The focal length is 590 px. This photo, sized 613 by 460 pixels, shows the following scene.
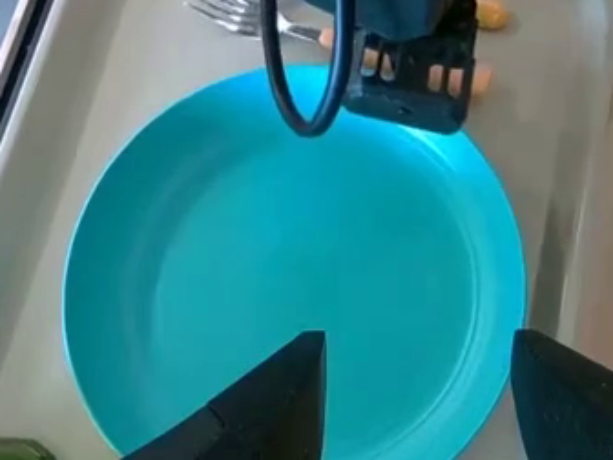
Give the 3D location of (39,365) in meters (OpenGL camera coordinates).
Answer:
(-0.158, -0.081, -0.366)

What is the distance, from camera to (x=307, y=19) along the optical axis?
1.304ft

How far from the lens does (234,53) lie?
1.313 ft

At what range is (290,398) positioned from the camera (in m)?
0.077

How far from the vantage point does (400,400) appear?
314mm

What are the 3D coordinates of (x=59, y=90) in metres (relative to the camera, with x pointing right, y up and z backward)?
(-0.157, 0.089, -0.402)

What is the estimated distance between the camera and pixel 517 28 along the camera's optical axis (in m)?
0.370

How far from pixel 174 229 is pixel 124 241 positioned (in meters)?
0.029

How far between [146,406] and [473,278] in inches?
7.62

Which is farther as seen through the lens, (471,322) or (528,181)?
(528,181)

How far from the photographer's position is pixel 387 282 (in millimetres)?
336

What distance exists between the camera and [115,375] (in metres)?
0.334

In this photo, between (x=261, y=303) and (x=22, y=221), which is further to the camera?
(x=22, y=221)

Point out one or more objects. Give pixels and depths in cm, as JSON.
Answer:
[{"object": "plate", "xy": [296, 289], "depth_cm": 34.5}]

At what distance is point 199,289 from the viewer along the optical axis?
0.355 metres

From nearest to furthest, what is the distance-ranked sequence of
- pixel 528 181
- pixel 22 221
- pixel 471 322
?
1. pixel 471 322
2. pixel 528 181
3. pixel 22 221

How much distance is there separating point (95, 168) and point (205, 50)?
0.105 meters

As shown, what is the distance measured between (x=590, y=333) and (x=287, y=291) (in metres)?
0.175
